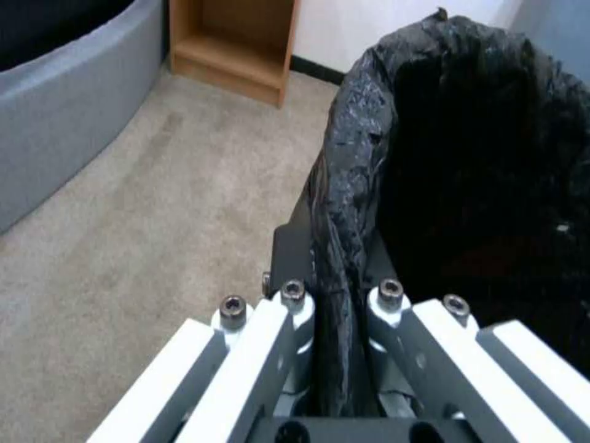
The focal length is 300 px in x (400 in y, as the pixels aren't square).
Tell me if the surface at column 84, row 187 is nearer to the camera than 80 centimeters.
Yes
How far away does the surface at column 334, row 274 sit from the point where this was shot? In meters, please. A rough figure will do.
The surface at column 334, row 274 sits about 0.10 meters away.
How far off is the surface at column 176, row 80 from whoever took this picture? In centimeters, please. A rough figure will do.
101 centimeters, roughly.
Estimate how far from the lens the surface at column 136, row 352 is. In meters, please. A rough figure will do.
Roughly 0.47 meters from the viewpoint.
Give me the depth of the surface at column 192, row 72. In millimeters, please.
Maybe 1041 millimeters.
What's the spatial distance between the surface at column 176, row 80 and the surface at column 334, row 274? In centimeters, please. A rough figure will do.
Straight line: 107 centimeters.
